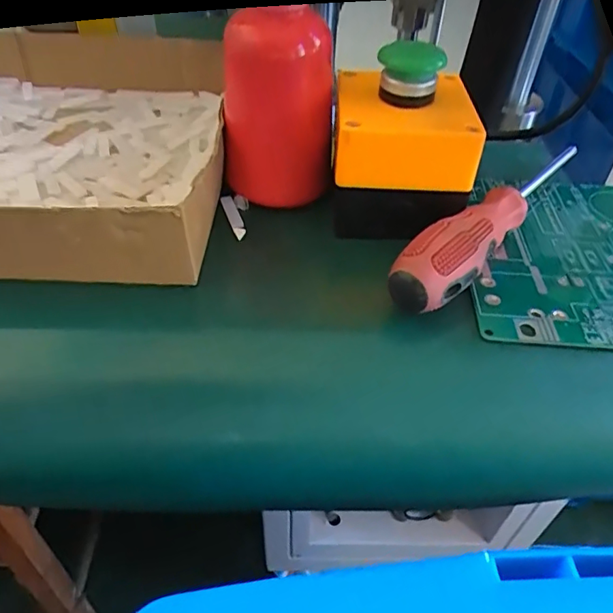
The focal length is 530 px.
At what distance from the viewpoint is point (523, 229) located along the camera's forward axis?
0.303 m

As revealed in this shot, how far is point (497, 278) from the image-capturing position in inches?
10.88

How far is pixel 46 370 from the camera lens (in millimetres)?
255

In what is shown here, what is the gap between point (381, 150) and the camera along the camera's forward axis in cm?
25.8

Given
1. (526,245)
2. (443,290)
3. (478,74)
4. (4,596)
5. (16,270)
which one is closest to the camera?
(443,290)

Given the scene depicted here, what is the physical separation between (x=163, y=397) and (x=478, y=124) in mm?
203

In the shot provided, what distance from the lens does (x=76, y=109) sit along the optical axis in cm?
41.0

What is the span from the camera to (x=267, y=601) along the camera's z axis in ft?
0.714

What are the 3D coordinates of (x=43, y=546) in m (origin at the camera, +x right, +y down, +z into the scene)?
(-0.360, 0.328, 0.725)

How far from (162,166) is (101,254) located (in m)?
0.117

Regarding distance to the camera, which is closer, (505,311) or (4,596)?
(505,311)

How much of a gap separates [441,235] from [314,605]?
0.169 metres

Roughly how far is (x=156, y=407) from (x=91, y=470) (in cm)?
4.0

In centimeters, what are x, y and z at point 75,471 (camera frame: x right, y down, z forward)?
(-10.7, 7.6, 24.5)

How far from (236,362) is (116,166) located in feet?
0.582

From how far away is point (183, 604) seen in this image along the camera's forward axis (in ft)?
0.709

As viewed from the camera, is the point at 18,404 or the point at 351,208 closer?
the point at 18,404

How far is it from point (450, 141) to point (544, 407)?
0.436 feet

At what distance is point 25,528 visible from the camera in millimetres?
682

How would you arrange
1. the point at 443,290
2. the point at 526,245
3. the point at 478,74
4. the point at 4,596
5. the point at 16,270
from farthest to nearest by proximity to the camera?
1. the point at 4,596
2. the point at 478,74
3. the point at 526,245
4. the point at 16,270
5. the point at 443,290

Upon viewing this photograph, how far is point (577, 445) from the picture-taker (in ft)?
0.792

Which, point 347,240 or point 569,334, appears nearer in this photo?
point 569,334

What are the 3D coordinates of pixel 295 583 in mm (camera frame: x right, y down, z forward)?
(-4, 116, 222)
